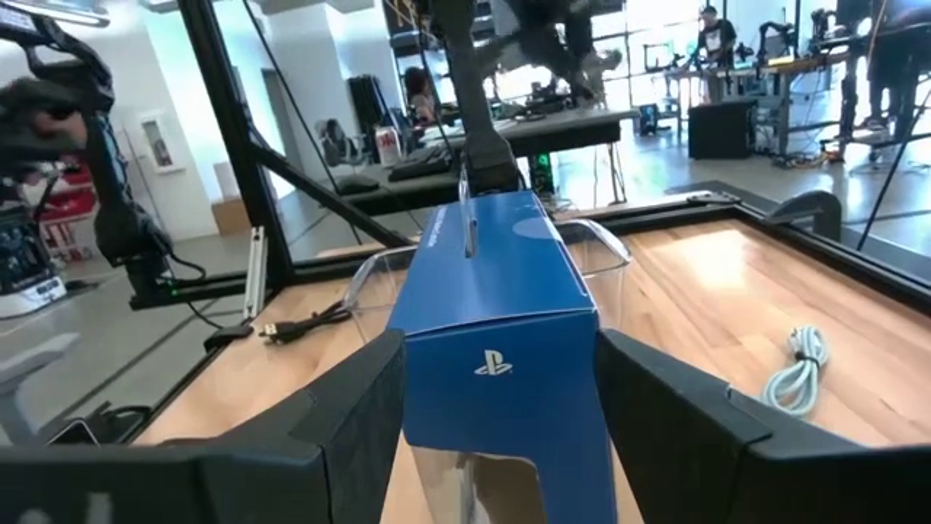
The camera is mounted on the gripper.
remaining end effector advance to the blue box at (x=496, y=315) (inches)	1.0
